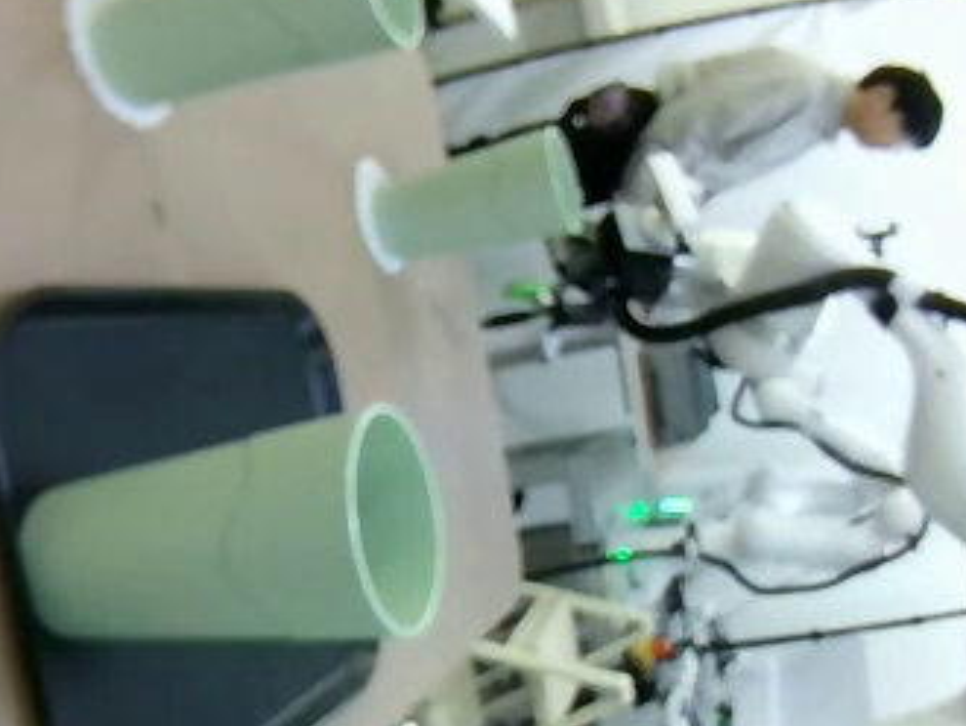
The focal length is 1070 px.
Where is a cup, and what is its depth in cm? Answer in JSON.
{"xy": [297, 534], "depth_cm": 36.5}
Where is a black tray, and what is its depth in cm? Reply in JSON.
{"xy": [100, 382], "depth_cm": 50.4}
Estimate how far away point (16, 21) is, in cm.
47.2
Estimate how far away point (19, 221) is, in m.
0.463
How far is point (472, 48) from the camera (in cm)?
313.5
